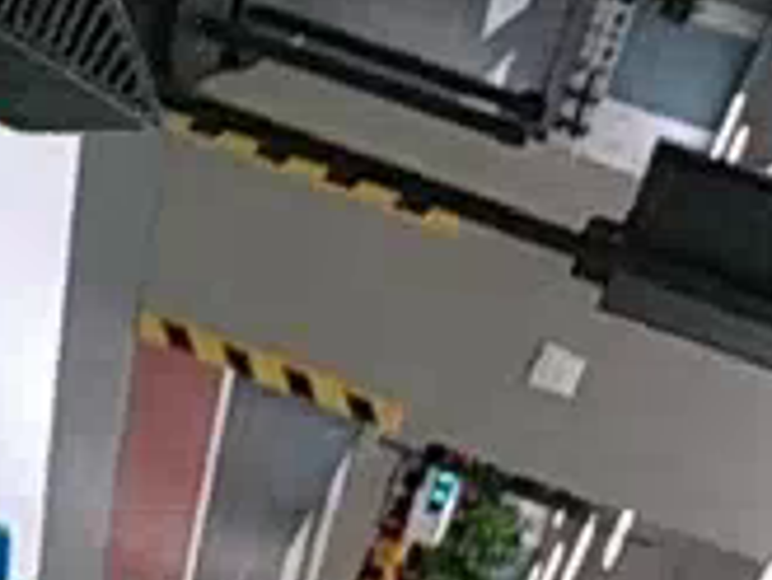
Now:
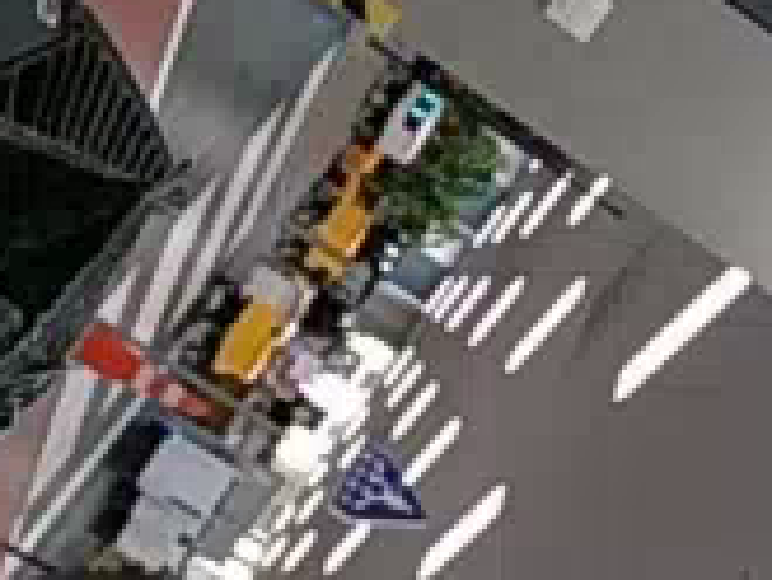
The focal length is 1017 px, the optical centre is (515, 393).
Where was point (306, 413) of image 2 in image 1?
out of view
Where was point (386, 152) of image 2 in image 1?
[414, 539]
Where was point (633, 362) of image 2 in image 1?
out of view
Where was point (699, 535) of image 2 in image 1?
out of view
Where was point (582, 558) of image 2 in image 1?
out of view
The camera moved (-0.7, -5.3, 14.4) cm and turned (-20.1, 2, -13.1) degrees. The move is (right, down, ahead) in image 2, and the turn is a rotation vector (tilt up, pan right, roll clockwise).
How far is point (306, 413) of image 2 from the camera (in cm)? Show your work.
Same point in image 1: out of view, so can't triangulate
Depth: about 962.9 cm
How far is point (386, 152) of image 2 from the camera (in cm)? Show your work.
Same point in image 1: (414, 539)
Lens distortion: small
Corrected for the turn = (414, 539) rotated by (20.1, -2, 13.1) degrees = (387, 149)
Shift in y = 149 - 152 = -3 px, too small to triangulate
Depth: about 970.4 cm
